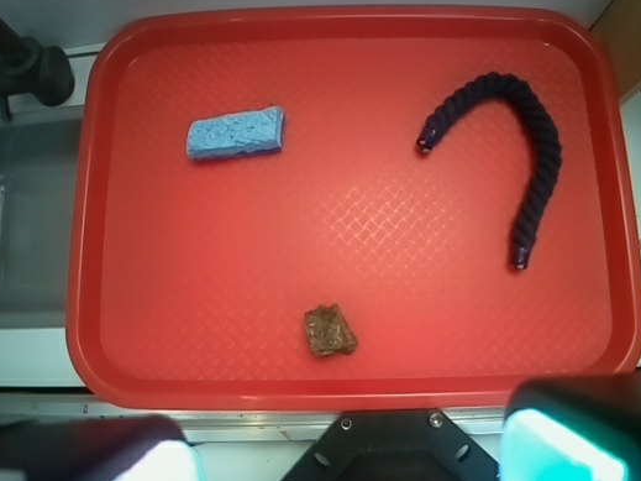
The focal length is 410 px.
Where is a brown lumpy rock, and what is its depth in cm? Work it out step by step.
Position in the image: (331, 330)
Endpoints: (328, 306), (333, 354)
Span in pixels = sqrt((333 - 328)^2 + (354 - 306)^2) = 48 px
Actual span: about 3.3 cm
Distance = focal length * actual span / span in pixels = 410 * 3.3 / 48 = 28.2 cm
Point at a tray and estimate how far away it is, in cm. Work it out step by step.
Position in the image: (352, 392)
Endpoints: (74, 209), (632, 209)
Span in pixels = 632 - 74 = 558 px
Actual span: about 41.1 cm
Distance = focal length * actual span / span in pixels = 410 * 41.1 / 558 = 30.2 cm
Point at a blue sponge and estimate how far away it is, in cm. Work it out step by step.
Position in the image: (235, 132)
Endpoints: (186, 142), (281, 127)
Span in pixels = sqrt((281 - 186)^2 + (142 - 127)^2) = 96 px
Actual span: about 7.2 cm
Distance = focal length * actual span / span in pixels = 410 * 7.2 / 96 = 30.8 cm
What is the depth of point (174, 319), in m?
0.294
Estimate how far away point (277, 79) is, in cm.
31.3
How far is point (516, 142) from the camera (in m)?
0.309
